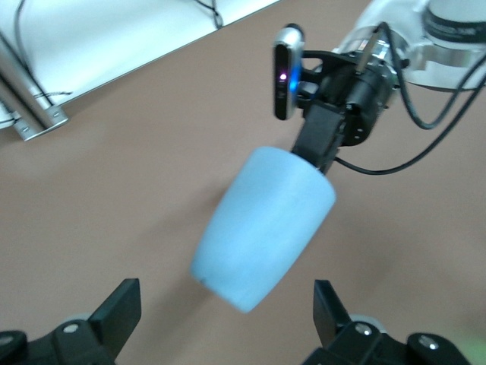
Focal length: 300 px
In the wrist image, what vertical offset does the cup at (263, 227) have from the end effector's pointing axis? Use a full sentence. The vertical component of the cup at (263, 227)'s offset from the gripper axis, in the wrist image, is 2.9 centimetres up.
